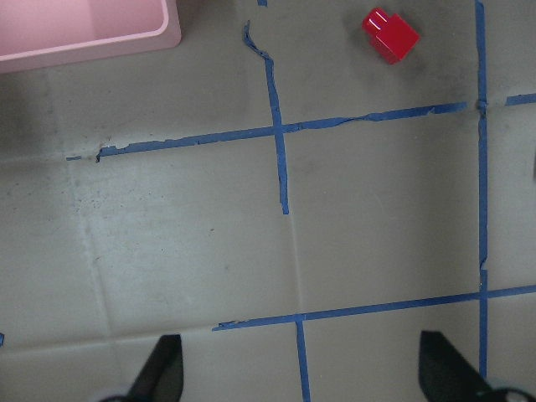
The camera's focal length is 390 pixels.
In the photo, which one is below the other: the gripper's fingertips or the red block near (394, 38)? In the photo, the gripper's fingertips are below the red block near (394, 38).
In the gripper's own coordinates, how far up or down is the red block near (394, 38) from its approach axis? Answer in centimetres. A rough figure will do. The TCP, moving up or down in the end effector's frame to center on the red block near (394, 38), needs to go 20 centimetres up.
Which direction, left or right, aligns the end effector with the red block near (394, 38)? The red block near (394, 38) lies to the gripper's right.
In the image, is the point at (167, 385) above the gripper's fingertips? No.
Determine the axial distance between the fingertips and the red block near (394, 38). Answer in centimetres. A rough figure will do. The remaining forward travel before the fingers are even with the red block near (394, 38) is 27 centimetres.
